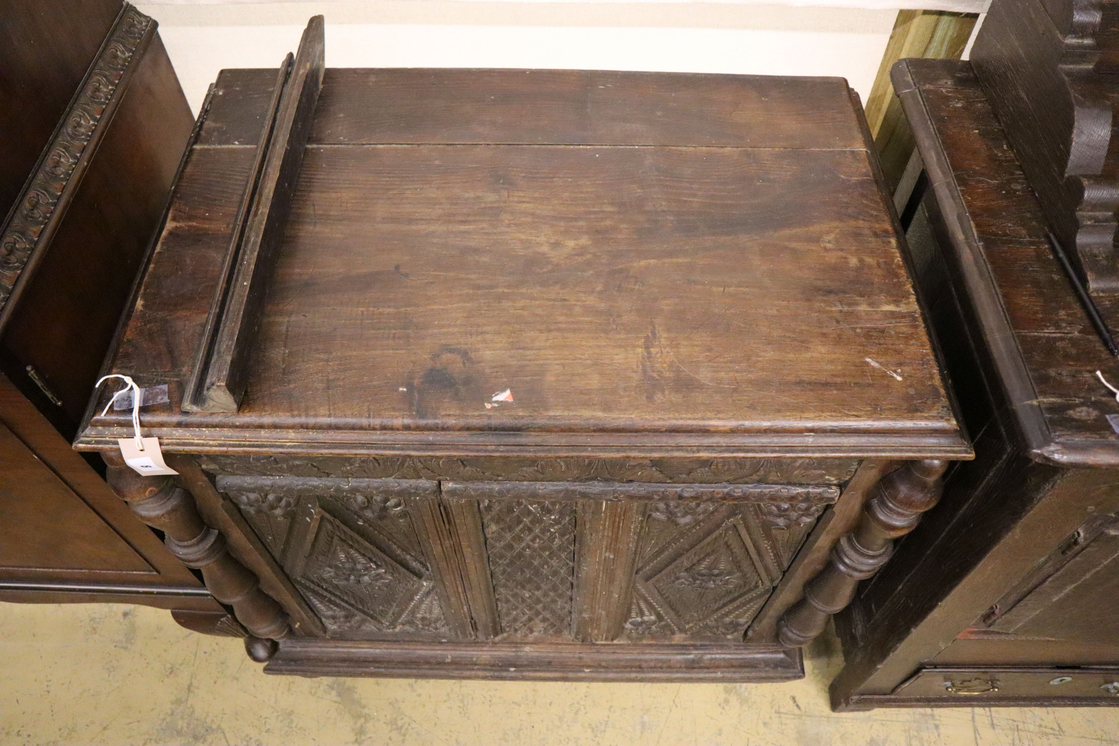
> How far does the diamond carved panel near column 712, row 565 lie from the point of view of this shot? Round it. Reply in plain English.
I'd estimate 139 centimetres.
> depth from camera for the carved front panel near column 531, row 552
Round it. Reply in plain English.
Estimated at 137 centimetres.
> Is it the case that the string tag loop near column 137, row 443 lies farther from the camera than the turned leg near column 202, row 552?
No
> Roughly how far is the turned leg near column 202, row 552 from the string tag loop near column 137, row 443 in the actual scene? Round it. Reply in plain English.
Best guess: 26 centimetres.
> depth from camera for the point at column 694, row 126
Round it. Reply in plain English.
Maybe 136 centimetres.
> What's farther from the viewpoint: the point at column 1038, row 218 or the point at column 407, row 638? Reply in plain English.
The point at column 407, row 638 is deeper.
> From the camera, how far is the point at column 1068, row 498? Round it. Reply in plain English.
It's 113 centimetres away.
